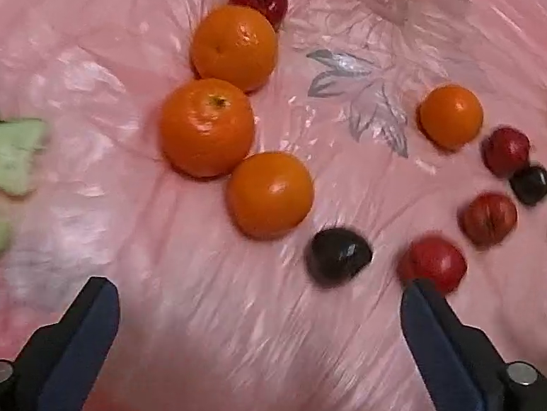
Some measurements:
need width of the orange fruit at <209, 115>
Roughly is fine. Spell it out. four centimetres
How far from the orange fruit at <209, 115> is the red apple at <432, 259>? Roughly is fine. Spell it out. twelve centimetres
